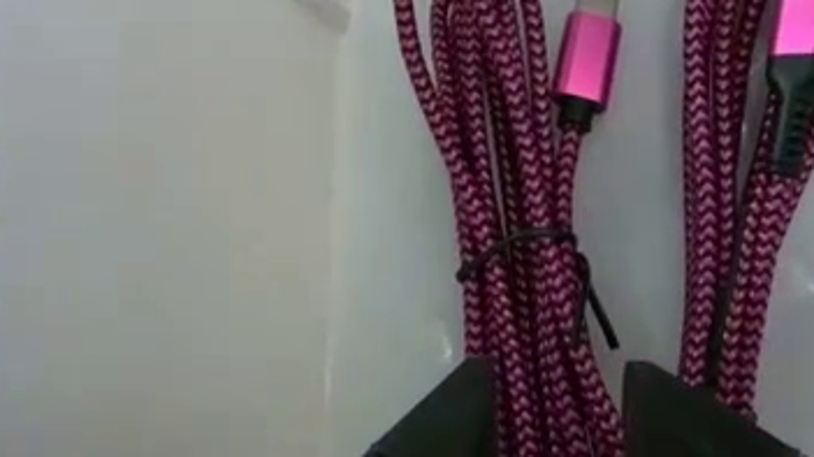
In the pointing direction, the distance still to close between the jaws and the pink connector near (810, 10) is 2.8 cm.
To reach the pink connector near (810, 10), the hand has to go right.
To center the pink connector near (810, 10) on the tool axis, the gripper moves 3.9 cm right and 5.2 cm up.
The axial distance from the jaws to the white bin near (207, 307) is 1.9 cm.
